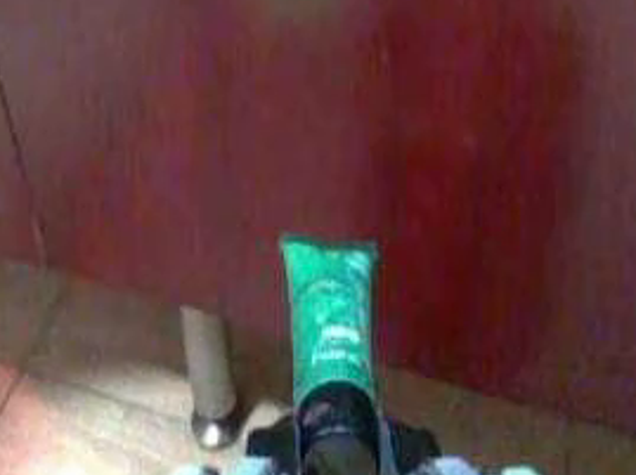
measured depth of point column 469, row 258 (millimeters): 559
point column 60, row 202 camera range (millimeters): 651
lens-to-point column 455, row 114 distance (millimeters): 501
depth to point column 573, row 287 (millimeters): 547
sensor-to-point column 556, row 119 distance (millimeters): 482
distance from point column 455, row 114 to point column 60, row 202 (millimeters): 344
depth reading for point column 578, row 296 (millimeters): 552
